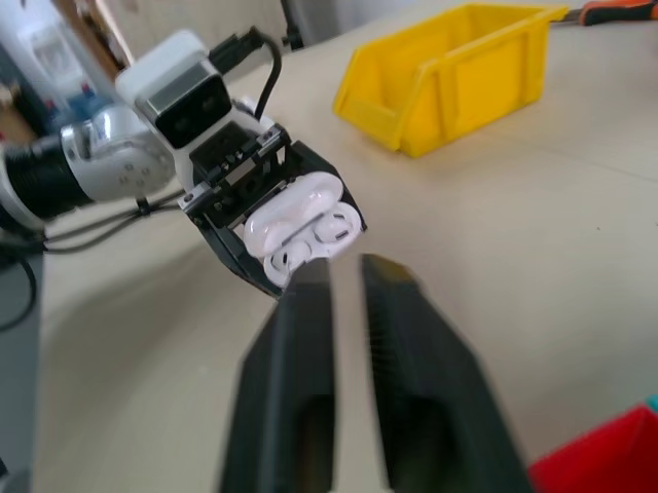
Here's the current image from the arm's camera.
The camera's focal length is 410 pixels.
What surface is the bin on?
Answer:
It is on a pale beige tabletop.
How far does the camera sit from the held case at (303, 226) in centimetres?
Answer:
18.2 cm
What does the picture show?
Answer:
A robot arm's gripper holds an open white earbud case above a table, with a yellow bin behind it and another gripper's dark fingers in the foreground.
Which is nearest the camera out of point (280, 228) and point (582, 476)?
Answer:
point (582, 476)
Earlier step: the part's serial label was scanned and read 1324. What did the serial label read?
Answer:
The serial label read 1324.
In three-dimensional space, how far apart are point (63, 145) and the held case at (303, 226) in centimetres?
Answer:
21.1 cm
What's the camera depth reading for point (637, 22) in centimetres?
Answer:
47.2 cm
